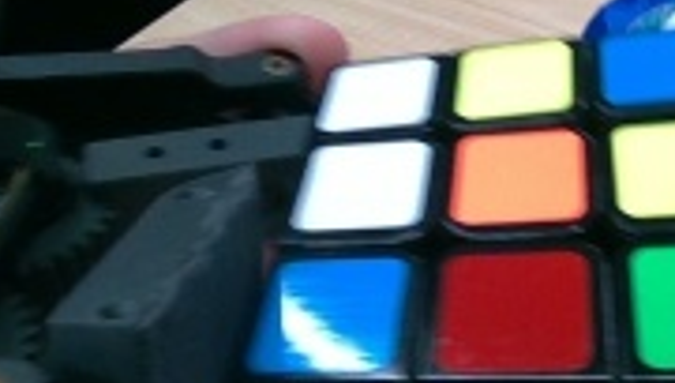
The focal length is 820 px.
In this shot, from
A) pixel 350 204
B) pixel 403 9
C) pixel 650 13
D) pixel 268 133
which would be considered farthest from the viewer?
pixel 403 9

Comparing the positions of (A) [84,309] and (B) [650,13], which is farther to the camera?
(B) [650,13]

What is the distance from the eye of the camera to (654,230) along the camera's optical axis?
0.079 m

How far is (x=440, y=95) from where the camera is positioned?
0.102 metres

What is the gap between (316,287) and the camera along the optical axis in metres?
0.086

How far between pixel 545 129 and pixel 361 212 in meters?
0.023

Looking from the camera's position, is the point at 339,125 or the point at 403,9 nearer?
the point at 339,125

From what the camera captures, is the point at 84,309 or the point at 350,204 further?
the point at 350,204

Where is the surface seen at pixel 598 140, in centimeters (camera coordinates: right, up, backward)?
(3.0, 0.6, -8.9)

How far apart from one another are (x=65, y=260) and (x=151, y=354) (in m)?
0.066

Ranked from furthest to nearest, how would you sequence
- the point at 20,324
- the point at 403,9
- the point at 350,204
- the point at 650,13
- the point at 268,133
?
1. the point at 403,9
2. the point at 650,13
3. the point at 268,133
4. the point at 20,324
5. the point at 350,204

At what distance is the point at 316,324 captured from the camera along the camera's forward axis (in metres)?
0.083

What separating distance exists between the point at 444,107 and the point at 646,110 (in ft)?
0.080

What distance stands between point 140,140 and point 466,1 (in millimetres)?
286

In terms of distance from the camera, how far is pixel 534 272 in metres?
0.080

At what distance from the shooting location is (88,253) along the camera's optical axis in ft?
0.428

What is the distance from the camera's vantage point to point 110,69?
0.147m

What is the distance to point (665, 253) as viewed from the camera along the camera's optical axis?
7.7cm

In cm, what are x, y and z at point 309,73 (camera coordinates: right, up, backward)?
(-0.5, 2.3, -15.7)

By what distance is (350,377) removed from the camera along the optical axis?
0.255 ft

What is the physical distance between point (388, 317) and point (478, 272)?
1.0 cm

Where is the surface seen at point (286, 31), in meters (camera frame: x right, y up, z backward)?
(-0.009, 0.031, -0.159)
